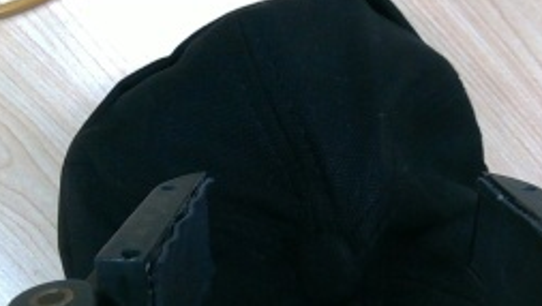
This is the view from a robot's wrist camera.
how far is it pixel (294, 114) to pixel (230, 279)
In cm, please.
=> 5.0 cm
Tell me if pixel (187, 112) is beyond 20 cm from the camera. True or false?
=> false
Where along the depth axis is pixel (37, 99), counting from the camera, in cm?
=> 21.7 cm
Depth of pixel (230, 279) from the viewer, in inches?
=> 5.1 in
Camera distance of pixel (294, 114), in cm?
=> 13.1 cm
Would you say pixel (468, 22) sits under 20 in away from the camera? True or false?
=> true
